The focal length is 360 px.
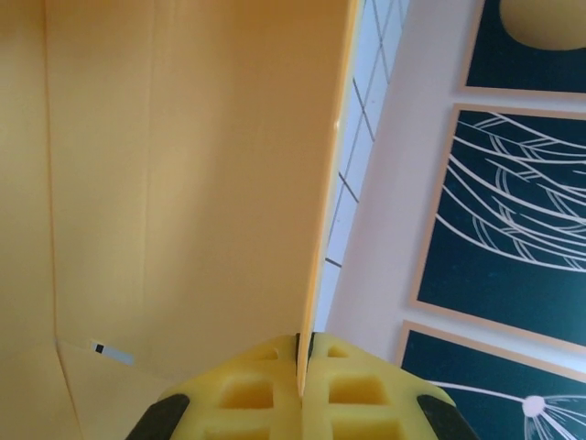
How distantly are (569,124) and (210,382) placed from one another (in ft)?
2.07

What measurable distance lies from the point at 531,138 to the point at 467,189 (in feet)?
0.38

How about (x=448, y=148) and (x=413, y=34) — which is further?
(x=413, y=34)

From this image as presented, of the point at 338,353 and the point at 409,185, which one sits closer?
the point at 338,353

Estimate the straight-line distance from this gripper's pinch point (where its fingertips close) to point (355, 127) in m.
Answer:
0.40

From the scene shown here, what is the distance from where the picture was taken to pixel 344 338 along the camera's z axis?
546 millimetres

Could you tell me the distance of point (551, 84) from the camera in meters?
0.53

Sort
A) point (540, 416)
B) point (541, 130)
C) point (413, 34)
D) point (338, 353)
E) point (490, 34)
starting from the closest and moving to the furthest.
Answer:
point (338, 353), point (540, 416), point (541, 130), point (490, 34), point (413, 34)

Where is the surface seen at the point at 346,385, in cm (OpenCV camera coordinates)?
(1.0, 3.1, 7.0)

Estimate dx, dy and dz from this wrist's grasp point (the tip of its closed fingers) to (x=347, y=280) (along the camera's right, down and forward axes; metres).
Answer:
(0.083, 0.054, 0.468)

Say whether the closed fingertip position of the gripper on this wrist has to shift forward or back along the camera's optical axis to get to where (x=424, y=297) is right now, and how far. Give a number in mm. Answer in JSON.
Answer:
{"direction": "forward", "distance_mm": 433}

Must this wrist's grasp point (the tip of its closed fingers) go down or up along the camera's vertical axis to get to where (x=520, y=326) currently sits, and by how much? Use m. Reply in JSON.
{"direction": "down", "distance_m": 0.103}

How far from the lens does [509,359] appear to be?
475 millimetres

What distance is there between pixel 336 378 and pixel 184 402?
2.8 cm

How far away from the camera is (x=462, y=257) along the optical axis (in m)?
0.52

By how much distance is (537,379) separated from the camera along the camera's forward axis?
46.0 centimetres

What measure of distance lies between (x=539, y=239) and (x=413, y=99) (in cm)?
28.6

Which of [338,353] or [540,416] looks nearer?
[338,353]

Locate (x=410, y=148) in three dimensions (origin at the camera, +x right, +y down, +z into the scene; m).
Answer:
(0.189, -0.121, 0.579)

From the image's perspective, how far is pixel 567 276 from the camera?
47.5 cm

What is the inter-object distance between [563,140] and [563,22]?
0.19 metres

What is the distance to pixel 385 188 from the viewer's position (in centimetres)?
57.7

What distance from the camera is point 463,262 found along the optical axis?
1.704 ft

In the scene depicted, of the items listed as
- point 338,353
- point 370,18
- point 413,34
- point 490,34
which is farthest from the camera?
point 413,34

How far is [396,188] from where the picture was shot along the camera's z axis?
57.2 centimetres

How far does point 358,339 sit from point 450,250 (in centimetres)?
18.9

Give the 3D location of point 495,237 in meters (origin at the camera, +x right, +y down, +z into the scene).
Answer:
(0.290, 0.020, 0.513)
